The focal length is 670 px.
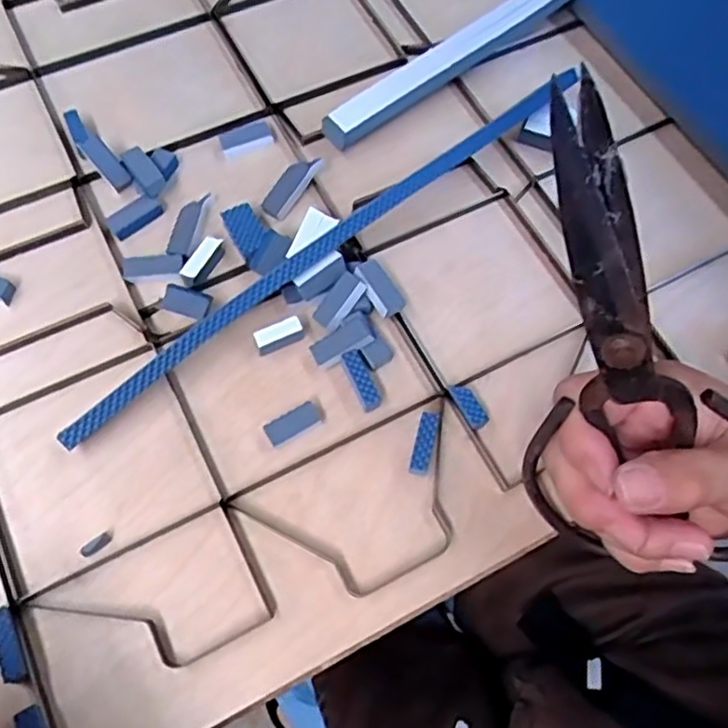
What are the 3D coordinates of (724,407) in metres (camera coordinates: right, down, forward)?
(0.124, 0.015, 0.230)

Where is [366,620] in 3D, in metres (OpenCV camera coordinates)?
(0.001, 0.110, 0.286)

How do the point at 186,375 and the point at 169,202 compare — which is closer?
the point at 186,375

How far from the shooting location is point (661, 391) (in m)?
0.233

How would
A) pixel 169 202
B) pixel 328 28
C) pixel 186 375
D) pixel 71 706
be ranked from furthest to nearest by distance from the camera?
pixel 328 28, pixel 169 202, pixel 186 375, pixel 71 706

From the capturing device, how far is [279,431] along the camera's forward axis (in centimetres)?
31.1

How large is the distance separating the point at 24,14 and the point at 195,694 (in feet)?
1.359

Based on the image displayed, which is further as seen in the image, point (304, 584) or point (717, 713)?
point (717, 713)

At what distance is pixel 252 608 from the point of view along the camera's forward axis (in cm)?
28.3

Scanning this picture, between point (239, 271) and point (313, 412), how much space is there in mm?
89

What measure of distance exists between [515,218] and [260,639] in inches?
9.89

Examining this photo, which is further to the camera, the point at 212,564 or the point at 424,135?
the point at 424,135

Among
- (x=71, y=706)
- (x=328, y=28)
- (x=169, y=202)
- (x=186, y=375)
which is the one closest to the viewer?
(x=71, y=706)

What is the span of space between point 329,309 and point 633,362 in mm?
159

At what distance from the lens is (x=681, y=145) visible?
0.399 m

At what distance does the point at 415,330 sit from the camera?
13.33 inches

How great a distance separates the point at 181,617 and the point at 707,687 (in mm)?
327

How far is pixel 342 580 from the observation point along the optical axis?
0.291m

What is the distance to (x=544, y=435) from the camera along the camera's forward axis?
26.5cm

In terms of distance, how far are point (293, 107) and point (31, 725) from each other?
1.099ft

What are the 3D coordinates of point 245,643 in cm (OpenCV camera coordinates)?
(-5.0, 11.7, 28.1)

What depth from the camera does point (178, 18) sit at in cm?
42.9

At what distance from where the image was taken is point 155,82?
1.334 ft
